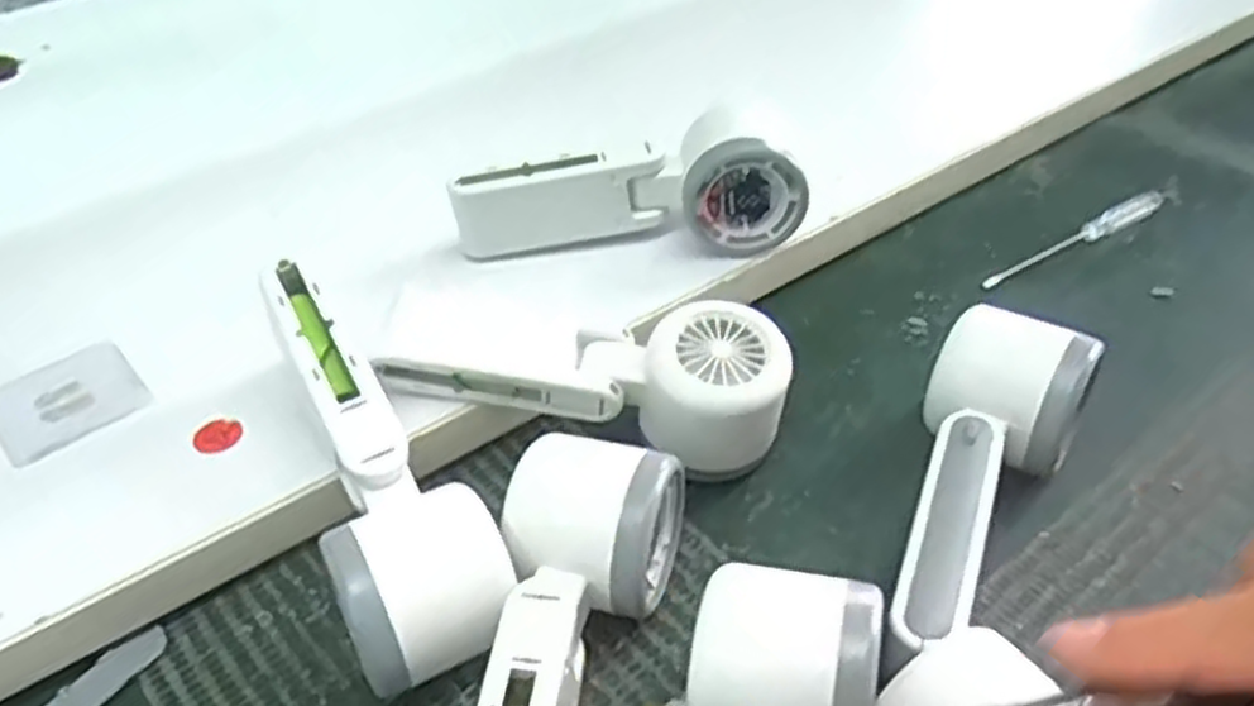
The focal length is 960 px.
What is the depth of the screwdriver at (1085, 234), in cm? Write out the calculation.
Opposite edges: (981, 286), (1164, 195)
True span parallel to the image plane ≈ 10.8 cm
Apparent span = √((1164 - 981)² + (286 - 195)²) = 204 px
Distance = focal length × true span / apparent span = 960 × 10.8 / 204 = 50.8 cm
